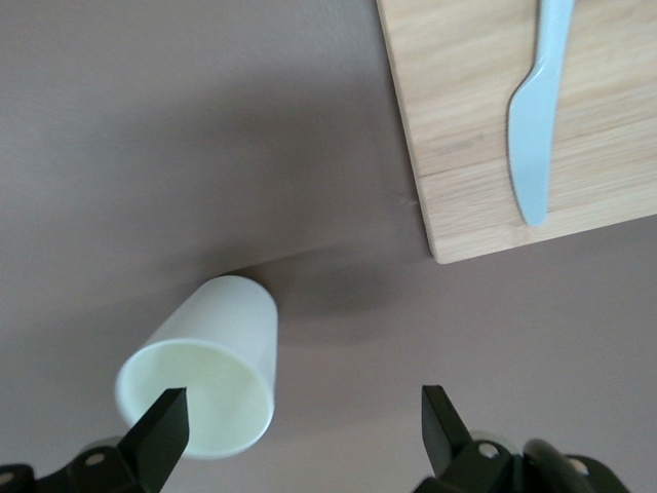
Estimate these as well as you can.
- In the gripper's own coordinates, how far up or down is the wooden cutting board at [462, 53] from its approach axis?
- Up: 14.8 cm
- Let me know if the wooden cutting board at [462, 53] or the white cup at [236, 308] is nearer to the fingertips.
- The white cup
